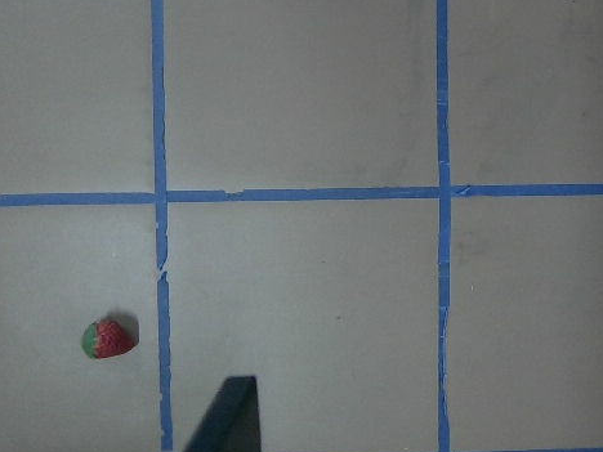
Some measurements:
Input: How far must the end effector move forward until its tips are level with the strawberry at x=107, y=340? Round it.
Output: 32 centimetres.
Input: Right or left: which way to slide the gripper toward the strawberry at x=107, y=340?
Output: Left.
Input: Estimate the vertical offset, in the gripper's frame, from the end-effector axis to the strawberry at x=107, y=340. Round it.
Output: 11 centimetres down.
